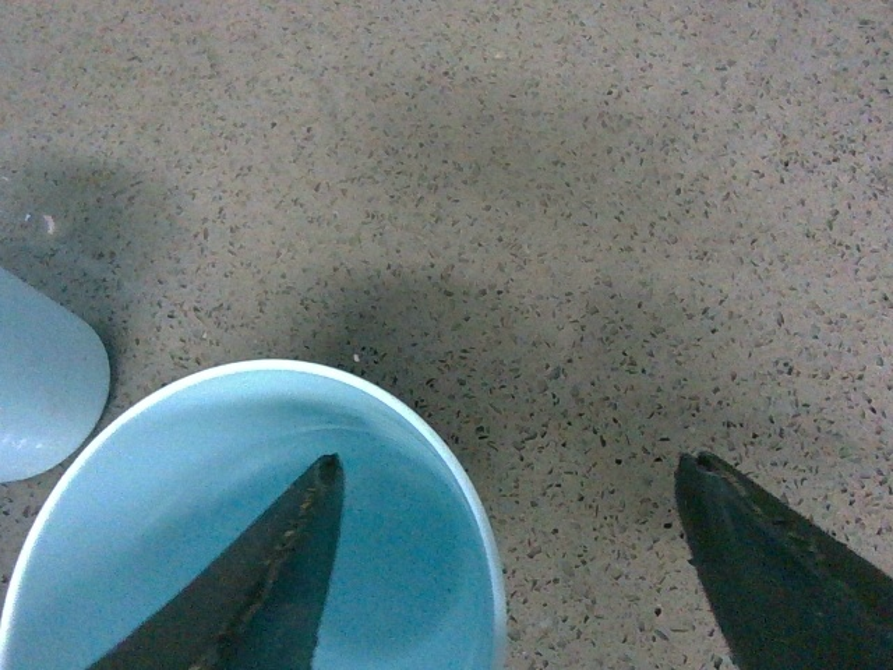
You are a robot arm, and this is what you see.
* **jaws-to-blue cup near (x=169, y=489) translation:** left by 6.7 centimetres; down by 1.6 centimetres; forward by 1.0 centimetres
